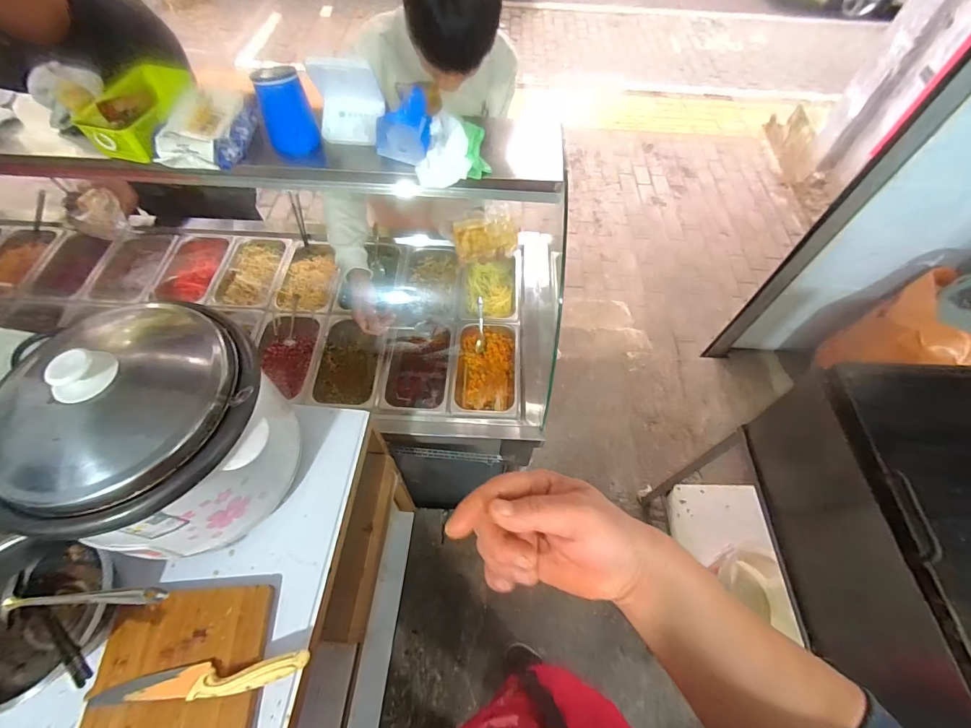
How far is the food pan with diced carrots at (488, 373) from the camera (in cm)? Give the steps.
Edges: (484, 325), (484, 411)
True span across the line of sight ≈ 21.6 cm
Apparent span = 411 − 325 = 86 px
Focal length ≈ 420 px
Distance = focal length × true span / apparent span = 420 × 21.6 / 86 = 105.5 cm
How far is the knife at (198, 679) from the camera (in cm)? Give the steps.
Edges: (99, 693), (303, 669)
True span across the line of sight ≈ 25.3 cm
Apparent span = √((303 − 99)² + (693 − 669)²) = 205 px
Distance = focal length × true span / apparent span = 420 × 25.3 / 205 = 51.8 cm
